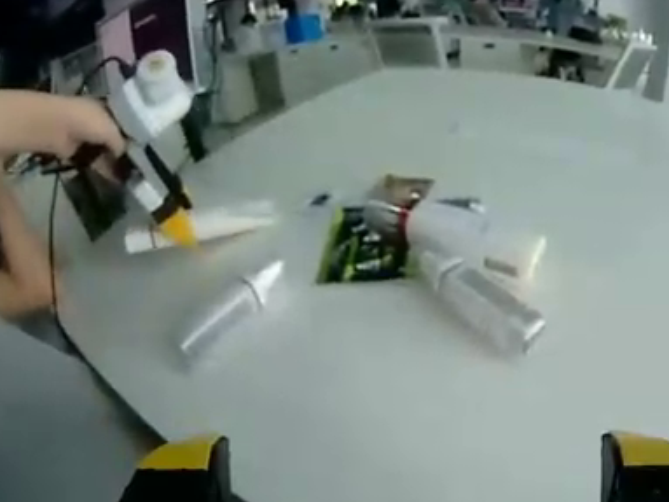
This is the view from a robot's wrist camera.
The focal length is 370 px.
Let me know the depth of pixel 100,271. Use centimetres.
I'd estimate 45.0 centimetres.
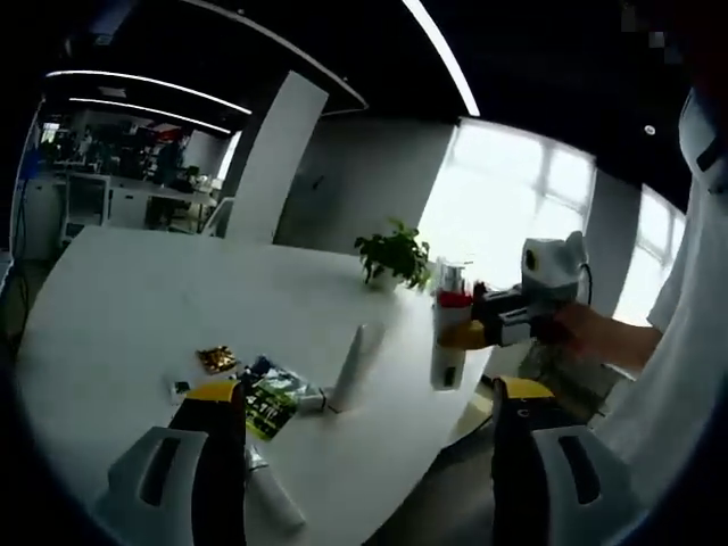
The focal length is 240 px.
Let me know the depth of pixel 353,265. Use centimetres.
I'd estimate 156.4 centimetres.
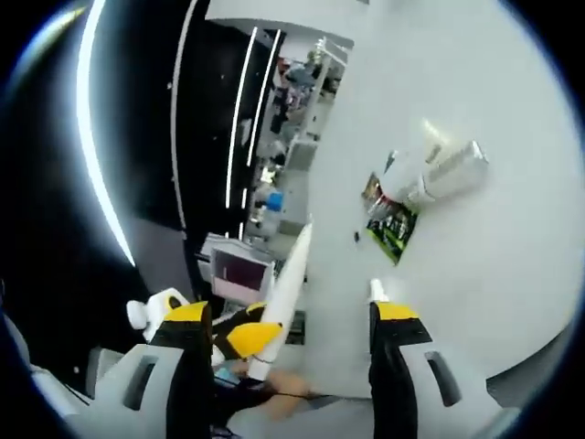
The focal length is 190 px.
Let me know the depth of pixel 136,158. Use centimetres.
I'd estimate 188.4 centimetres.
